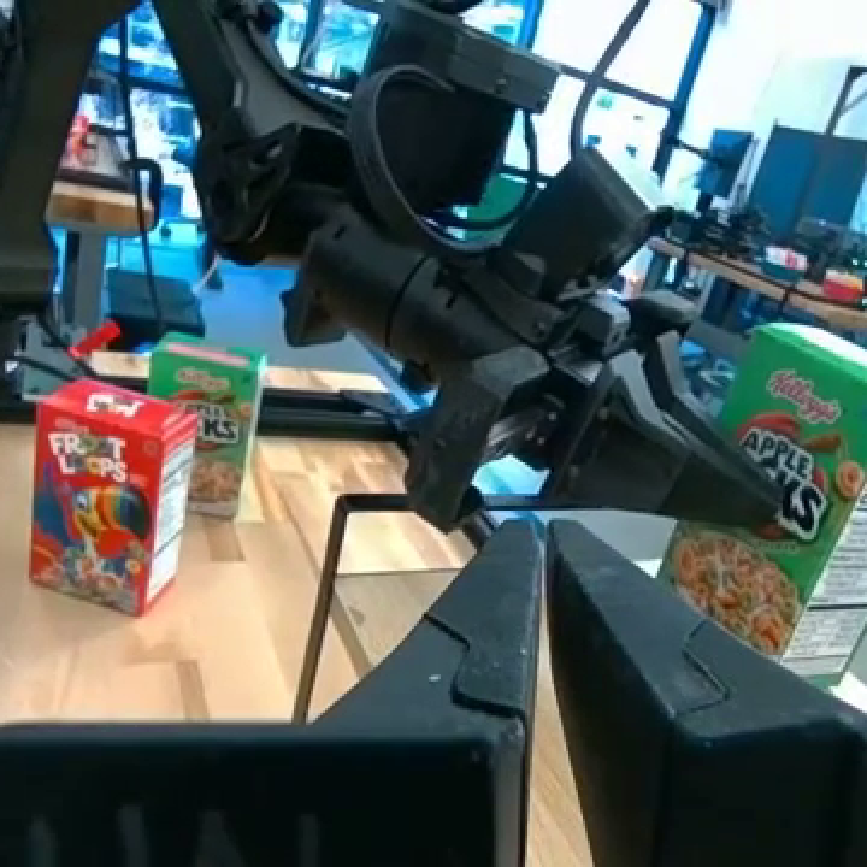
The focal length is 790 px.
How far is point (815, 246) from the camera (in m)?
3.690
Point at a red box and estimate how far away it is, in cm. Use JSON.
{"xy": [114, 434], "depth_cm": 42.2}
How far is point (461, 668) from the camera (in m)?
0.066
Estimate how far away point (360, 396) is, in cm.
84.0
